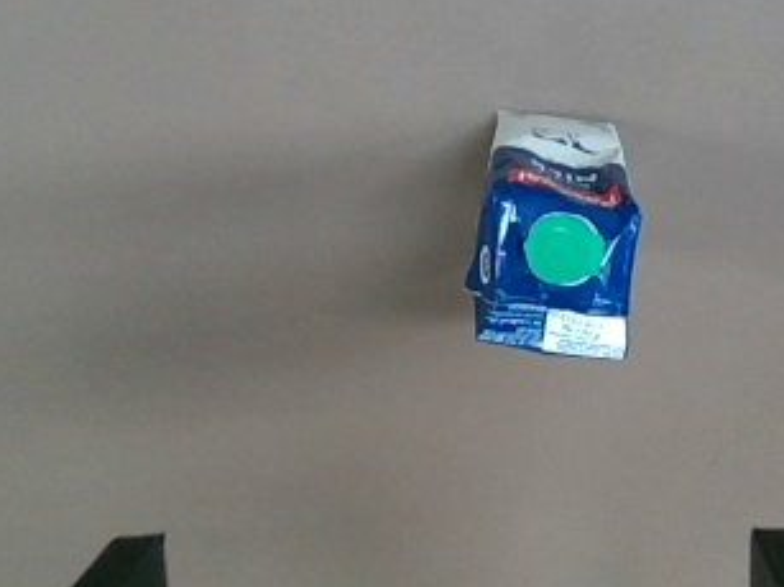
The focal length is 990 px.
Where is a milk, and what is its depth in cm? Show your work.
Position in the image: (555, 264)
Edges: (478, 226), (635, 244)
Size in pixels = sqrt((635 - 478)^2 + (244 - 226)^2) = 158 px
True size ≈ 7.2 cm
Depth = focal length * true size / size in pixels = 990 * 7.2 / 158 = 45.1 cm
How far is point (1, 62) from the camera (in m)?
0.613
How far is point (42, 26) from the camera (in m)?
0.609
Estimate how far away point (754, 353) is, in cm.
66.8
